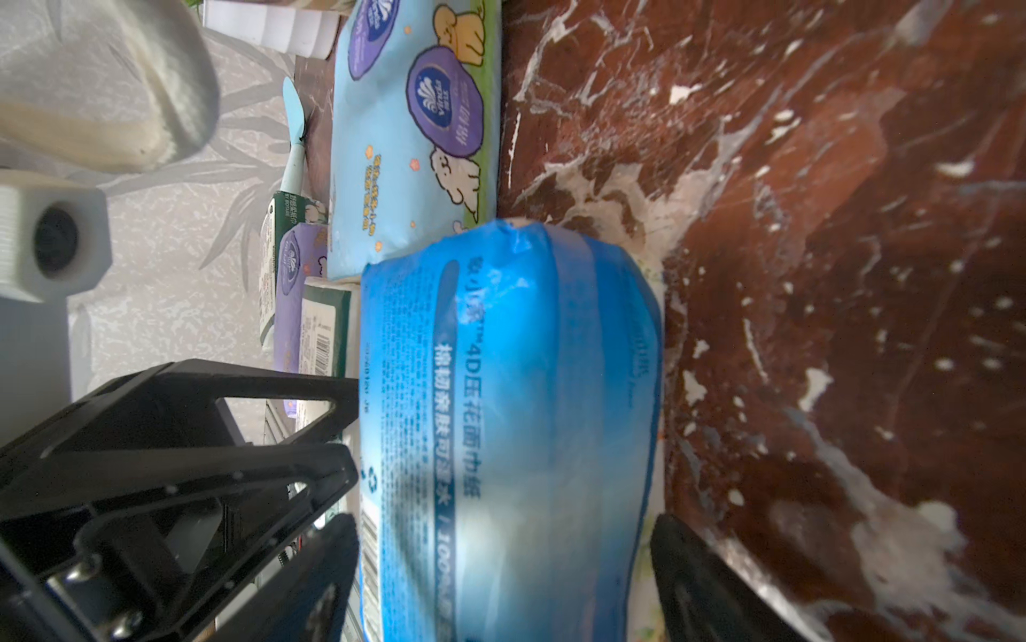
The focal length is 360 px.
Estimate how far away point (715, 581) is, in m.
0.069
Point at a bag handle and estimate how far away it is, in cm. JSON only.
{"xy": [190, 114], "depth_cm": 9.1}
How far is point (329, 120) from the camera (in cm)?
42.4
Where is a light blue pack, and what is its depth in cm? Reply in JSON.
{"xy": [511, 342], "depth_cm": 7.9}
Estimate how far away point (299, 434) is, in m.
0.166
